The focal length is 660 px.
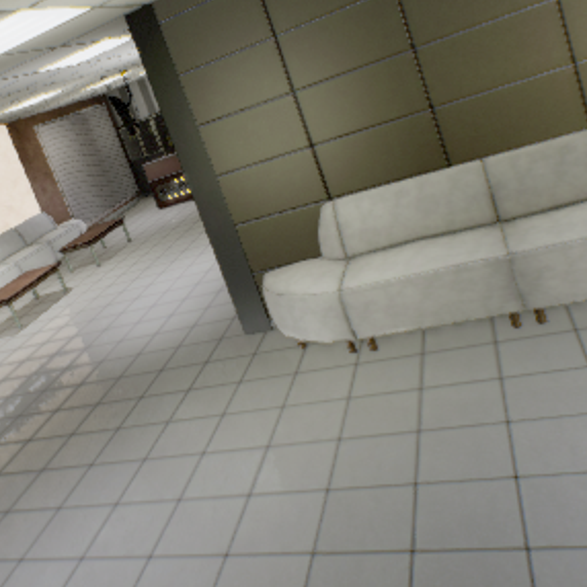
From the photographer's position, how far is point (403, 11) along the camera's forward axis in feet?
17.3

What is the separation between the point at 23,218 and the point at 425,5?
11099 mm

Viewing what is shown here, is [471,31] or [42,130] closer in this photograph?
[471,31]

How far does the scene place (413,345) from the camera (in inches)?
215

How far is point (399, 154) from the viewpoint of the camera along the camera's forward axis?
573cm

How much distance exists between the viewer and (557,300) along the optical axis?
5107 mm

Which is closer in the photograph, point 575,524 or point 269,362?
point 575,524

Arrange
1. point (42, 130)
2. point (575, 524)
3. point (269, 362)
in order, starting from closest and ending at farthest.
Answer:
point (575, 524) → point (269, 362) → point (42, 130)

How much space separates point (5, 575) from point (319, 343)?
310cm

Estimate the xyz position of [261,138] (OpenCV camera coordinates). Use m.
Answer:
(-0.31, -1.41, 5.87)

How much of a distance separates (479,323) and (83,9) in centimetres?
386

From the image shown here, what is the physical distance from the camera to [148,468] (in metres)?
4.86

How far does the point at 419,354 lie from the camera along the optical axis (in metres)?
5.33

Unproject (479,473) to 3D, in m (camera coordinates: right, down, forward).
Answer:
(0.93, 0.93, 3.93)

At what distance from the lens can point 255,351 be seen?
624 centimetres

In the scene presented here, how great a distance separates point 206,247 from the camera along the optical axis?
10.7m

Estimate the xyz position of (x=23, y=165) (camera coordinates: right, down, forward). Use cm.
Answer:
(-624, -297, 1407)

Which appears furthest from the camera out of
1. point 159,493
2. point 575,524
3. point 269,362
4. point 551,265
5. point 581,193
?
point 269,362

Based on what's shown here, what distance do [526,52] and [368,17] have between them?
1.19 meters

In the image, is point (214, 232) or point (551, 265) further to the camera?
point (214, 232)

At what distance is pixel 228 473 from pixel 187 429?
806 mm

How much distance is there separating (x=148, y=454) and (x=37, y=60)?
4.03m

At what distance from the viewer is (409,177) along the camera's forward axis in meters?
5.79
